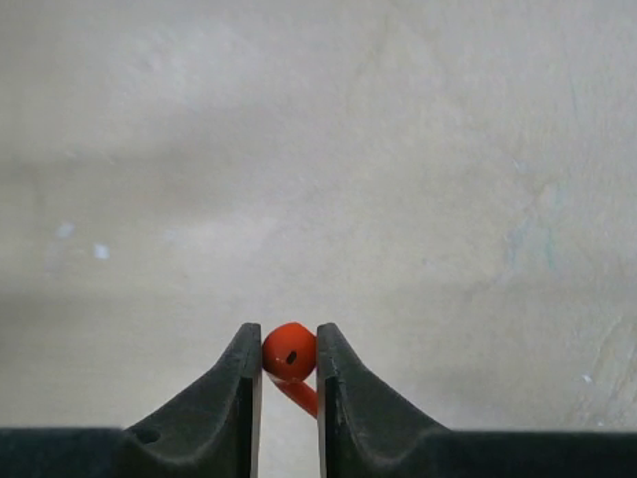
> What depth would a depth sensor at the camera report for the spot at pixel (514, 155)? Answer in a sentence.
The depth is 8.7 inches.
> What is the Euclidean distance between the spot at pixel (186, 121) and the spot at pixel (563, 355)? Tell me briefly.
Around 7.5 inches.
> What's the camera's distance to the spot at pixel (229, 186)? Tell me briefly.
9.6 inches from the camera.
